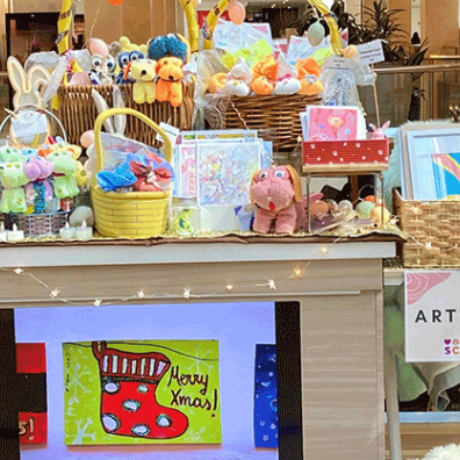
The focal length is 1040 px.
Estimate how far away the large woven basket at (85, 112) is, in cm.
268.8
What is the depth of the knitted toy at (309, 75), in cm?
265.0
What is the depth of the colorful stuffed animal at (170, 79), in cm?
262.1
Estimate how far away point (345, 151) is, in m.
2.418
